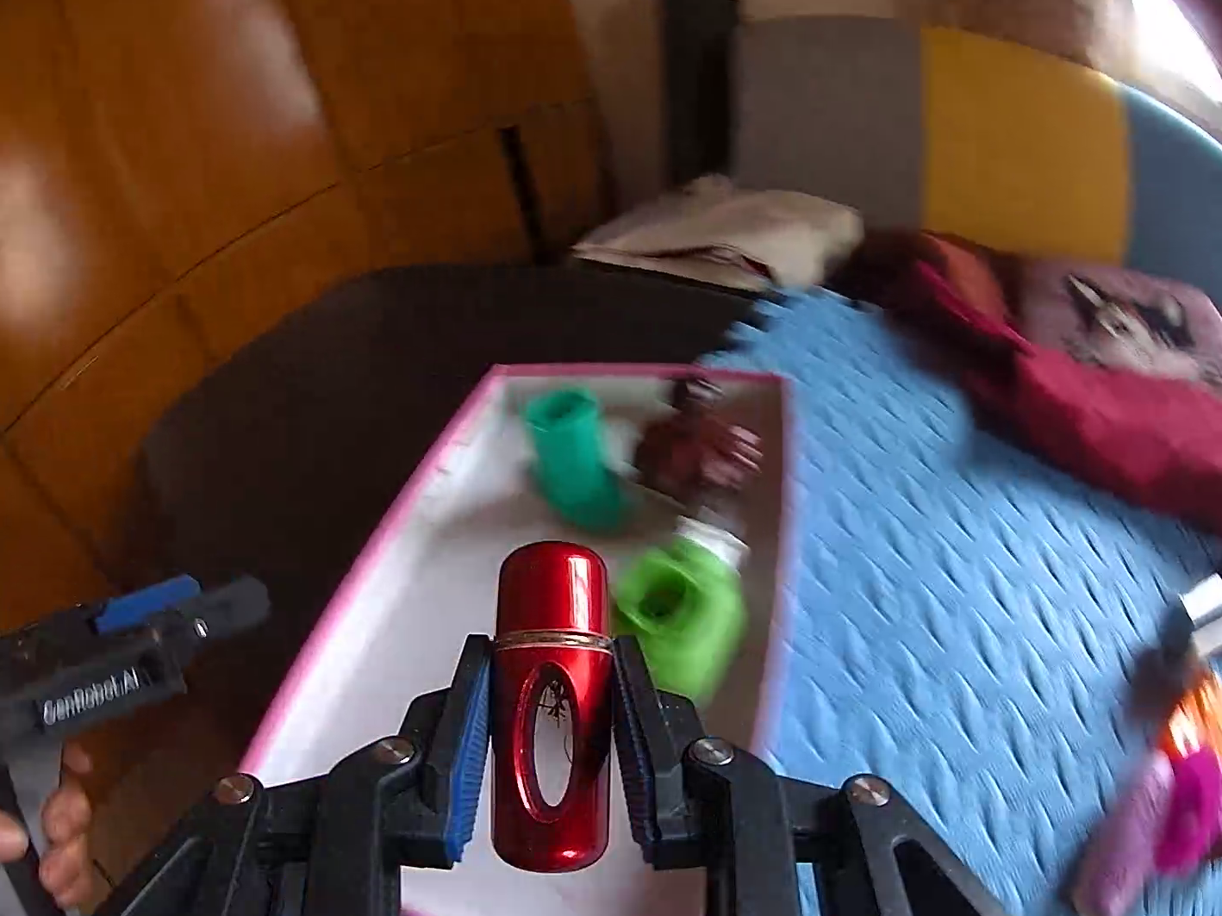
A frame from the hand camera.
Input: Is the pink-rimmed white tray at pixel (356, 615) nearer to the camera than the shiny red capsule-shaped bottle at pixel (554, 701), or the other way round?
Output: The shiny red capsule-shaped bottle, it seems.
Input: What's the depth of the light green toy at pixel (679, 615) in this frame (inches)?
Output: It's about 7.1 inches away.
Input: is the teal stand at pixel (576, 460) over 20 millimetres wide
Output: Yep.
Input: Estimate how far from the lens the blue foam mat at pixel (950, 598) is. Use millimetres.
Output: Approximately 190 millimetres.
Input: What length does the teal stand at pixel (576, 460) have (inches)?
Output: Roughly 2.9 inches.
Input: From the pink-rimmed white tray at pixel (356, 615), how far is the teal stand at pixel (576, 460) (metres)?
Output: It comes to 0.131 metres.
